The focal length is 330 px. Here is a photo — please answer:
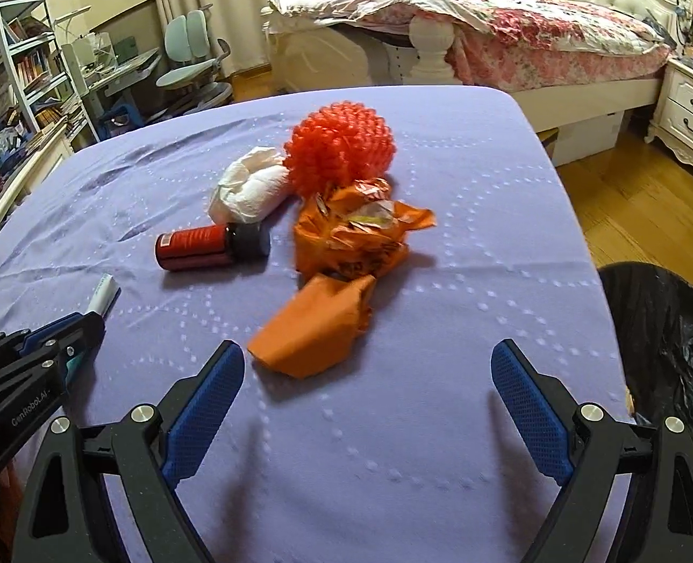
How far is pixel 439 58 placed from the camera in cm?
54.7

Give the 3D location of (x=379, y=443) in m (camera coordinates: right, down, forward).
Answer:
(0.011, 0.062, 0.115)

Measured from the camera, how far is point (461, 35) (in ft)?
1.679

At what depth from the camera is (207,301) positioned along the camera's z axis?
173 mm

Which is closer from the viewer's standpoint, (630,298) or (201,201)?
(201,201)

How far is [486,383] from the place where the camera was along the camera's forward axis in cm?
12.0

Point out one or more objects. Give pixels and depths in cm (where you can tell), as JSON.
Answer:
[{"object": "black bag", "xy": [680, 355]}, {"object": "crumpled white tissue", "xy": [250, 188], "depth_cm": 18.5}, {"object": "folded orange packet", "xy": [314, 333], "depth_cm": 12.8}, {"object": "crumpled orange wrapper", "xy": [357, 231], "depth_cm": 14.1}, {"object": "black cap", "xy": [251, 242], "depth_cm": 17.3}, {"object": "red foam fruit net", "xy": [341, 145]}]

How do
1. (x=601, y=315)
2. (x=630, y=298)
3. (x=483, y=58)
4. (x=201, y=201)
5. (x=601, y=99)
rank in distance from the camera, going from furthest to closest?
1. (x=601, y=99)
2. (x=483, y=58)
3. (x=630, y=298)
4. (x=201, y=201)
5. (x=601, y=315)

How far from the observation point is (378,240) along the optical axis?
0.141 meters

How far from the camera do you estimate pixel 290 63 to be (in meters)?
1.600

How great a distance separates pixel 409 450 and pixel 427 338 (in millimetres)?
49

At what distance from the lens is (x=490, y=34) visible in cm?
51.0

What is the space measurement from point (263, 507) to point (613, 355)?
0.160 m

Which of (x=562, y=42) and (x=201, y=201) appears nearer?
(x=201, y=201)

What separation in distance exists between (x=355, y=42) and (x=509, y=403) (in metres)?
0.989

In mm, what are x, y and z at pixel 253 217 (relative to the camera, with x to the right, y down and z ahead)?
(-55, -36, 187)

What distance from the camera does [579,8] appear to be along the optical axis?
0.889 m

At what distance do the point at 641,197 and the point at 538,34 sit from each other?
885mm
